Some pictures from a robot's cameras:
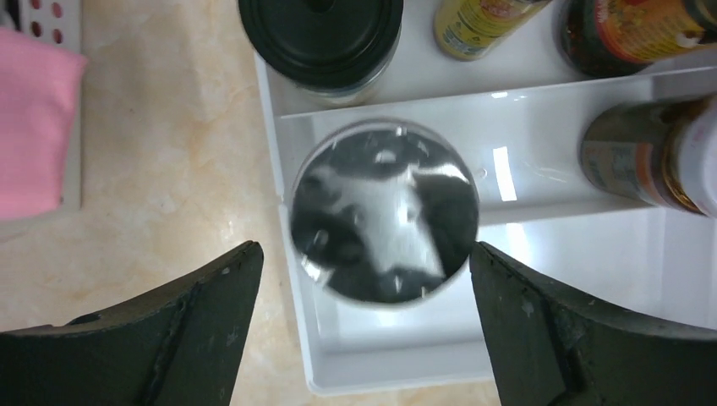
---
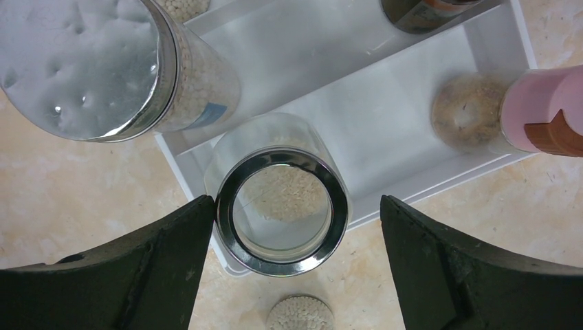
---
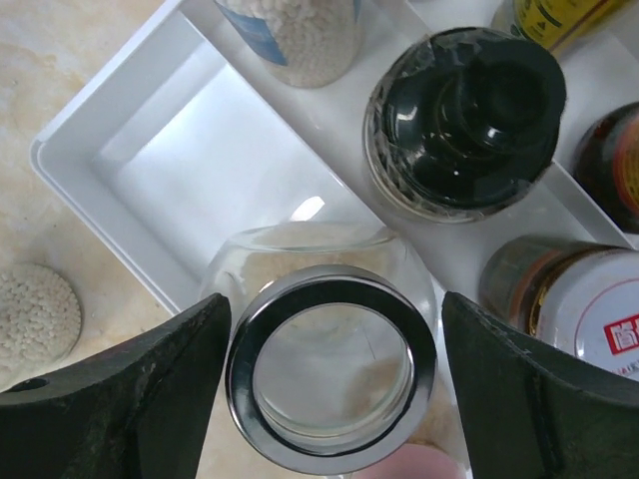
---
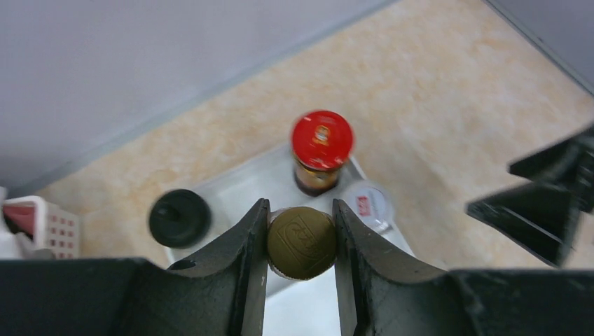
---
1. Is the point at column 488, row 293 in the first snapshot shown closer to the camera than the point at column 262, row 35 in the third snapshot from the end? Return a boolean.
true
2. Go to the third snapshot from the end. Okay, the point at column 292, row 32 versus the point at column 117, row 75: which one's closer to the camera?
the point at column 117, row 75
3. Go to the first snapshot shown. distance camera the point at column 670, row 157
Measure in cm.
~17.4 cm
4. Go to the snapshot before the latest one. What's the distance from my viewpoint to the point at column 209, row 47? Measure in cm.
~24.4 cm
